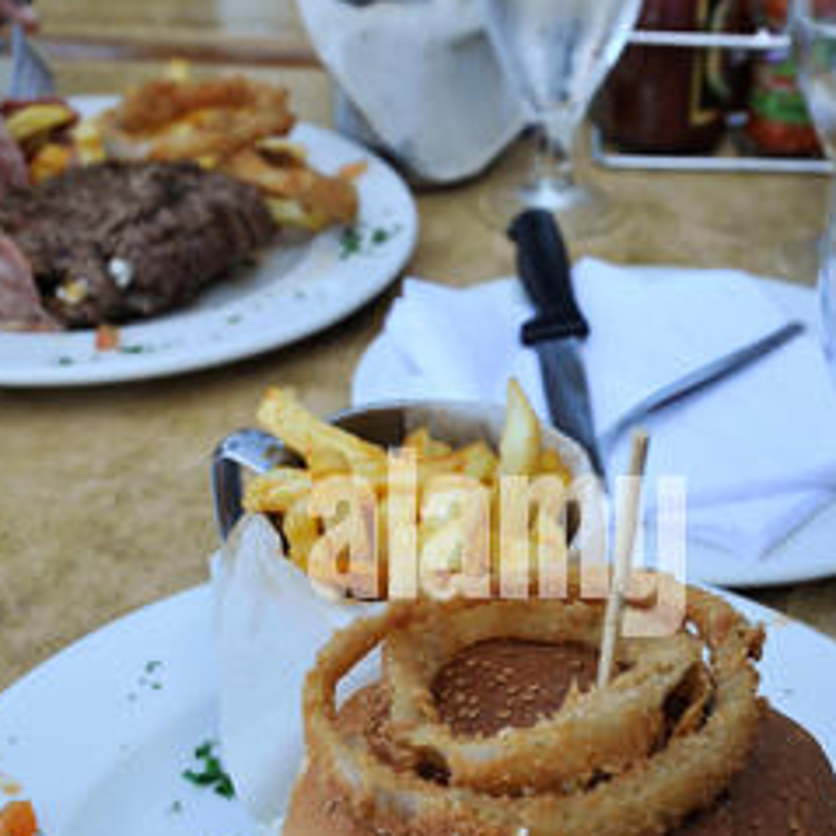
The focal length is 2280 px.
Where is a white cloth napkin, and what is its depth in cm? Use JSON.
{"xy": [634, 355], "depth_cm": 70.0}
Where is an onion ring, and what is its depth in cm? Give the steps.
Pixel: (543, 813)
Opposite edges: (316, 774), (750, 746)
Apparent size = √((750 − 316)² + (774 − 746)²) = 435 px
Real size ≈ 8.9 cm
Depth = focal length × real size / apparent size = 2280 × 8.9 / 435 = 46.6 cm
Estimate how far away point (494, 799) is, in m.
0.466
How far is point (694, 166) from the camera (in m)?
0.928
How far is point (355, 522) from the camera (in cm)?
56.2
